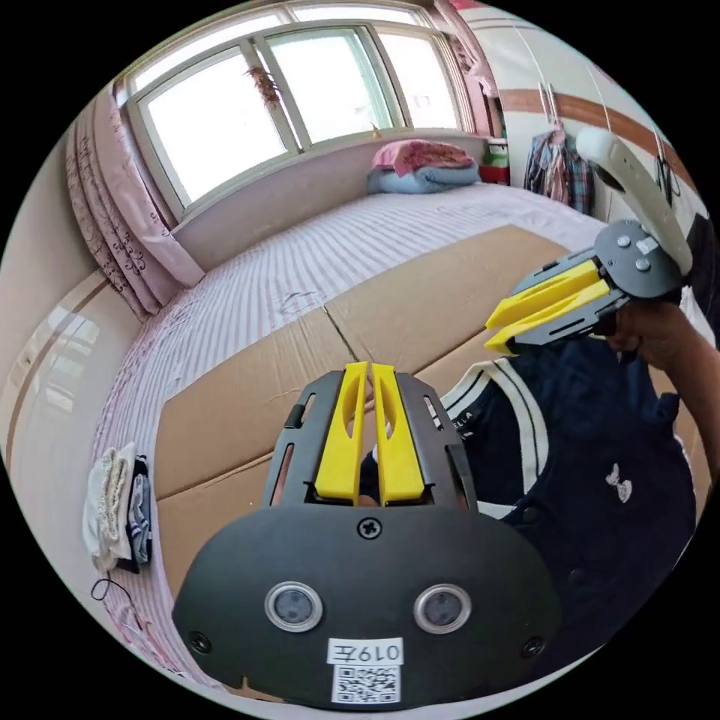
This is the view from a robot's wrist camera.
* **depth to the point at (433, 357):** 0.397 metres
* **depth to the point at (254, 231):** 1.566 metres
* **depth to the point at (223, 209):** 1.321 metres
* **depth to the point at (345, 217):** 1.270 metres
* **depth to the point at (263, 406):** 0.425 metres
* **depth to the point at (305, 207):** 1.609 metres
